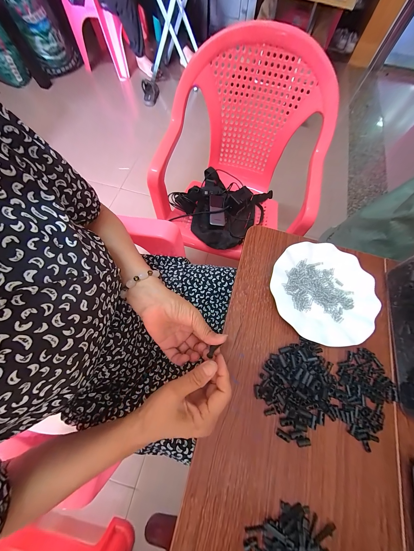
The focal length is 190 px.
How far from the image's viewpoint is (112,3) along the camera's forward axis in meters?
1.121

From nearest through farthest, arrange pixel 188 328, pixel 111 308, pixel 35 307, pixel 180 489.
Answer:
1. pixel 35 307
2. pixel 111 308
3. pixel 188 328
4. pixel 180 489

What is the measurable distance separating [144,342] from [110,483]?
0.684m

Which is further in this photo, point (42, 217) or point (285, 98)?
point (285, 98)

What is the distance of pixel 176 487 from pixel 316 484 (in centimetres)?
63.7

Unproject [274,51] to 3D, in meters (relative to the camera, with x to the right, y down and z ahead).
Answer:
(0.173, -0.577, 0.485)

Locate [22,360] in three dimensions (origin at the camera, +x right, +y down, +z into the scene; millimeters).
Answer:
(-156, 72, 159)

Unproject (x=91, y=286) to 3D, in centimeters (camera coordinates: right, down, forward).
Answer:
(-12.7, 1.3, 20.6)

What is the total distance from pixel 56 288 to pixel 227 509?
13.82 inches

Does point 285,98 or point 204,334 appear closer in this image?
point 204,334

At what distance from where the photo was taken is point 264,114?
0.587 m

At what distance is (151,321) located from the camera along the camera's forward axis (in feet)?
0.857

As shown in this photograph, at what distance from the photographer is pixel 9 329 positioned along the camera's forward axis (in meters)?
0.161

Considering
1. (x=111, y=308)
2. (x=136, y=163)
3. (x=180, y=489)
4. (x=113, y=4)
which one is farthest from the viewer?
(x=136, y=163)

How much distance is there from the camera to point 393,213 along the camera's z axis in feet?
1.794

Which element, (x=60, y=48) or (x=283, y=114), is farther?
(x=60, y=48)

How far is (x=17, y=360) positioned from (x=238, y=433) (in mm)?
290

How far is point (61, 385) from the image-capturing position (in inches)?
7.60

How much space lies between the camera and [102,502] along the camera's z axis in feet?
2.091

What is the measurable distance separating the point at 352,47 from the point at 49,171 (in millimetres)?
2834

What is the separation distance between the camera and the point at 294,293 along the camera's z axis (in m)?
0.348

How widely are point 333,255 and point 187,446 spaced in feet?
1.543

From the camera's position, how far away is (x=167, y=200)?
2.058 feet
